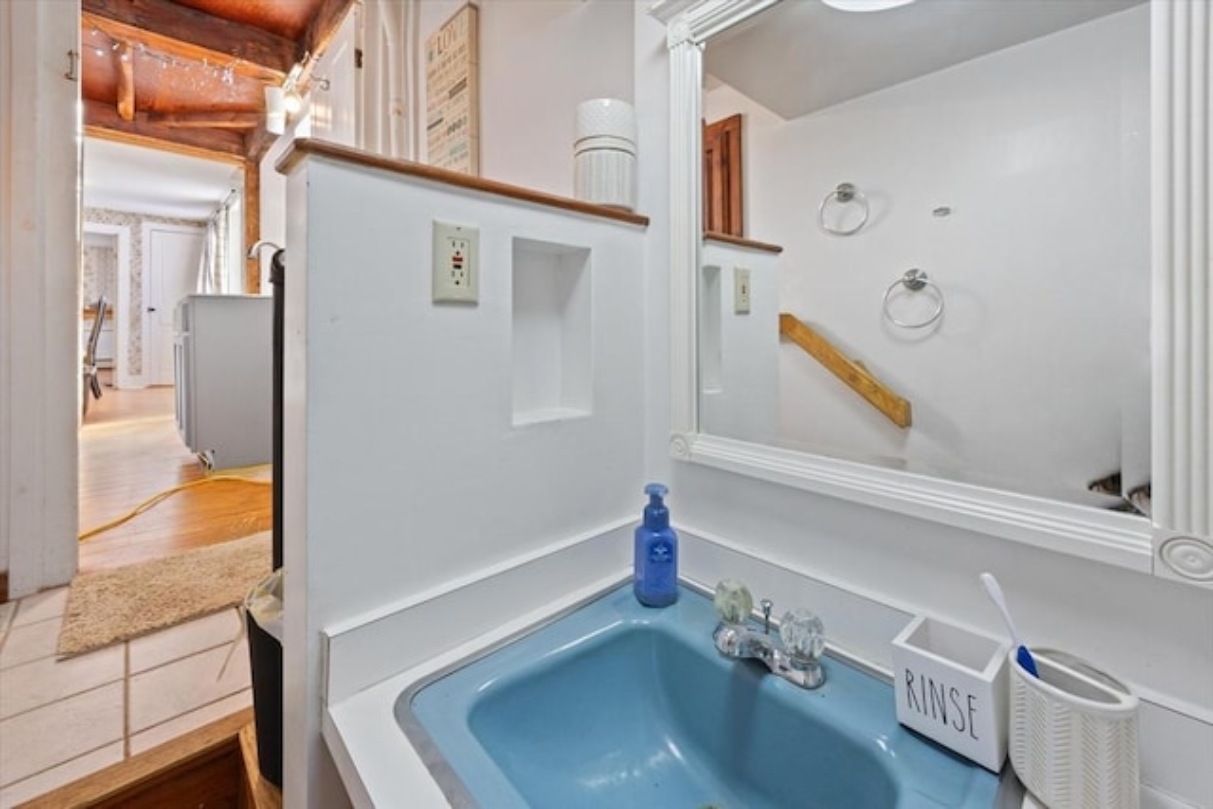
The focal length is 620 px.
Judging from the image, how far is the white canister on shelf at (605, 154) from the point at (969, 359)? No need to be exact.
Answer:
660 millimeters.
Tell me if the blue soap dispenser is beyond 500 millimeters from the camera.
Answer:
Yes.
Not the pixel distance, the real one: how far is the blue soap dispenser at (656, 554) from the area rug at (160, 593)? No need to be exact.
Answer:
1332 millimeters.
